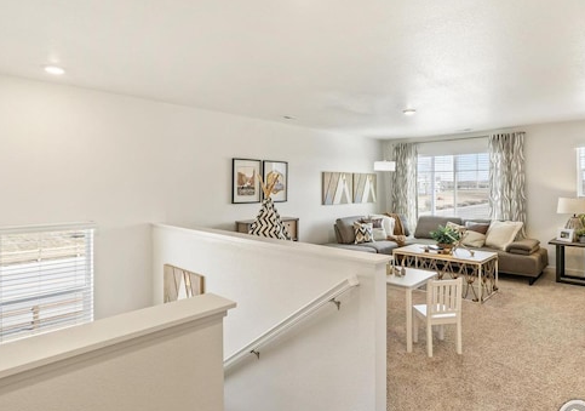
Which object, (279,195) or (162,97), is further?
(279,195)

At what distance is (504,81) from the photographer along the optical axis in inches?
135

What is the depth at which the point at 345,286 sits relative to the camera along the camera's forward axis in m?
2.28

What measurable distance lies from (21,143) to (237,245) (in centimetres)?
228

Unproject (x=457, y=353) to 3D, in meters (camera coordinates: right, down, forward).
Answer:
(1.51, 1.34, 3.18)

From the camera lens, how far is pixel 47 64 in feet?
10.5

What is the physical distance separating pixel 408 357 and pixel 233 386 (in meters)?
1.65

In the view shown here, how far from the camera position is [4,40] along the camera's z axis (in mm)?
2700

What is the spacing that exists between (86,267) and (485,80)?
454 cm

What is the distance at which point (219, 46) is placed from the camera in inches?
108

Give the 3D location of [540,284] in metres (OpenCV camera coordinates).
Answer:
(3.71, 1.17, 5.10)

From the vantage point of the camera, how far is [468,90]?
12.3 ft

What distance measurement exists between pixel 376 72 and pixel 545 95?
223 cm

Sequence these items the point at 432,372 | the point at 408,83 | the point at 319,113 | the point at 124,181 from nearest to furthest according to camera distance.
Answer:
1. the point at 432,372
2. the point at 408,83
3. the point at 124,181
4. the point at 319,113

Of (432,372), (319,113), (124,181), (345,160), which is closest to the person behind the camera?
(432,372)

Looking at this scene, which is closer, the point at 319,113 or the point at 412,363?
the point at 412,363

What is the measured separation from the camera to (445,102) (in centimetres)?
427

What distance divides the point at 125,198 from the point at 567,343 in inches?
189

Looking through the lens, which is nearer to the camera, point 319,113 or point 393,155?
point 319,113

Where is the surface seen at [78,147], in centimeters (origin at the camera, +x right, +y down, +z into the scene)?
(-221, -61, 390)

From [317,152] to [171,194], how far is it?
2839mm

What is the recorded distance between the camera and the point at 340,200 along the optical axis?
6.92 m

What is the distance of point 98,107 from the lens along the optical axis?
4026 mm
